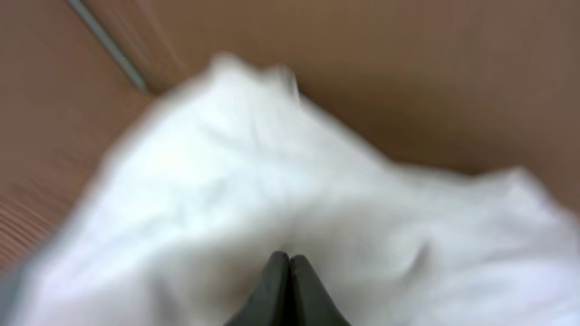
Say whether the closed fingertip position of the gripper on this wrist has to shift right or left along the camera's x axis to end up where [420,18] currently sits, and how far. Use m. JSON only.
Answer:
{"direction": "right", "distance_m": 0.054}

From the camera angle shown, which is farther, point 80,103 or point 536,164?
point 80,103

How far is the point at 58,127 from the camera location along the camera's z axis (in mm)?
284

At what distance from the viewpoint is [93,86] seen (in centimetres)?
30.1

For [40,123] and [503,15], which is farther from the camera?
[40,123]

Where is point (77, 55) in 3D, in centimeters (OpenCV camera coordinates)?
(-20.4, -10.4, 27.9)

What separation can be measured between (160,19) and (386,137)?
17.3 cm

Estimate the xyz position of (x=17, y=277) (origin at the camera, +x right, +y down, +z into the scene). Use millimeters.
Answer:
(-203, 85, 217)

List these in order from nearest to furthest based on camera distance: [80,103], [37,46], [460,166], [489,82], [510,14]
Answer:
[510,14], [489,82], [460,166], [37,46], [80,103]

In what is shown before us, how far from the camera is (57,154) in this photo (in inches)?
11.41

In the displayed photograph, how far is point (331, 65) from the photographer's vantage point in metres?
0.161

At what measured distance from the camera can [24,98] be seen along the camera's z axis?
0.253m

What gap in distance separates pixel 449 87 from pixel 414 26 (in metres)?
0.035

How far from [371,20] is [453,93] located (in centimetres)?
5.3

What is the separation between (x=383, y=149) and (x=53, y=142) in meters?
0.306

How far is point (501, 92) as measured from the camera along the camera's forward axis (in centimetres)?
12.8

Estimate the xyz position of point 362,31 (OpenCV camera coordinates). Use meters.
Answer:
(0.033, -0.061, 0.135)

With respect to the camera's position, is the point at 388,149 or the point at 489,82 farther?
the point at 388,149

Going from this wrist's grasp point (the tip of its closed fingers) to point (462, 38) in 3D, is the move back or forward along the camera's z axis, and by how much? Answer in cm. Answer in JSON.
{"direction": "forward", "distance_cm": 2.2}

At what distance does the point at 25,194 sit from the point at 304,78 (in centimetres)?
27.9

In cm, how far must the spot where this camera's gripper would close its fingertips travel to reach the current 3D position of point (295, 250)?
6.8

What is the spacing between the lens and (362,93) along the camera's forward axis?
0.551ft

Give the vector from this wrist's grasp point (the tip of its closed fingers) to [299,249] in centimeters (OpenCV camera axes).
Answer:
(0.6, 1.3, 6.7)

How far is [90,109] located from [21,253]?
0.148m

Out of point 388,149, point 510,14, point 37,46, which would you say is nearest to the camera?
point 510,14

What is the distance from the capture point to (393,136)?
0.603 feet

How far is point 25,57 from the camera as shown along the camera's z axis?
24.6 cm
